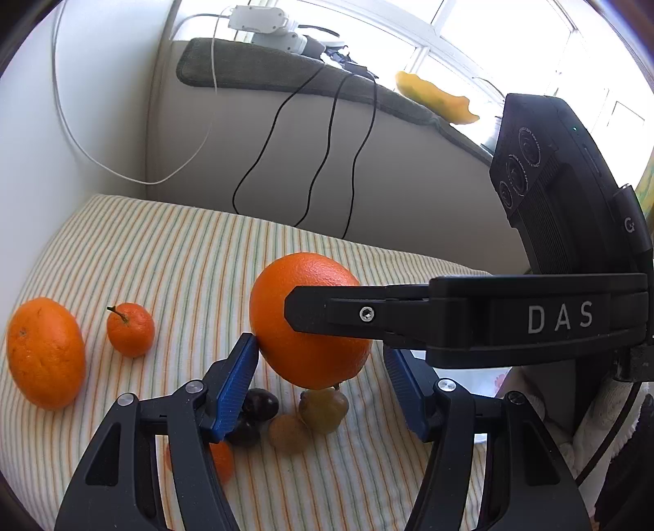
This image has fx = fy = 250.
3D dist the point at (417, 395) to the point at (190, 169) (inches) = 17.4
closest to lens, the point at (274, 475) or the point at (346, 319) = point at (346, 319)
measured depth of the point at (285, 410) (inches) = 6.1
